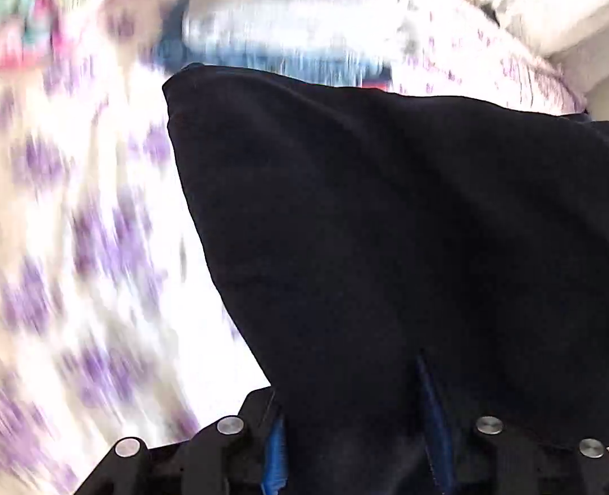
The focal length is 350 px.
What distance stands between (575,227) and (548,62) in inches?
34.41

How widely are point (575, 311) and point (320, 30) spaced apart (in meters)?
0.31

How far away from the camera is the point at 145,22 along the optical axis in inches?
12.50

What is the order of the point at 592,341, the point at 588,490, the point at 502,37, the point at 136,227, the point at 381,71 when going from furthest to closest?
1. the point at 502,37
2. the point at 381,71
3. the point at 136,227
4. the point at 592,341
5. the point at 588,490

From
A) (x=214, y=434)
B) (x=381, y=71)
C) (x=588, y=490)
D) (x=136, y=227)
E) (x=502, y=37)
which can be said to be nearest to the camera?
(x=588, y=490)

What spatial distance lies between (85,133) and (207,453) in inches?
11.76

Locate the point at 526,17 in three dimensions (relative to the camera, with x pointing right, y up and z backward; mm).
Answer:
(453, 525, -530)

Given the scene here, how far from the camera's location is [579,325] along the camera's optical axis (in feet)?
0.35

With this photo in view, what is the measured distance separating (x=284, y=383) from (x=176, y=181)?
0.23 m

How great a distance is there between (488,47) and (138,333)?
78.6 centimetres

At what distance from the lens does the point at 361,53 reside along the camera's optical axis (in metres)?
0.32

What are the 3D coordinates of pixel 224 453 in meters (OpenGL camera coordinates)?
(-0.018, -0.043, -0.063)

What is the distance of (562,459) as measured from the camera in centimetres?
5.2

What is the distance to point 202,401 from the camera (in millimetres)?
245

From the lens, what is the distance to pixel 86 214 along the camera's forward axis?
0.786ft

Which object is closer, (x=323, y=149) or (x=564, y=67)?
(x=323, y=149)

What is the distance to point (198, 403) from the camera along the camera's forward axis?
0.24 metres

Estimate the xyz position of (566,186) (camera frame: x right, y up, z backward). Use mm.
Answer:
(104, 27, -112)

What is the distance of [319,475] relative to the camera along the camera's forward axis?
0.294 feet

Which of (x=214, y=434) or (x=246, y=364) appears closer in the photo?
(x=214, y=434)

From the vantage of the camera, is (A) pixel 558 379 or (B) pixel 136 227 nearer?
(A) pixel 558 379

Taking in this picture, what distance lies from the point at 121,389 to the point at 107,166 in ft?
0.58

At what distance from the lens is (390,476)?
0.10m
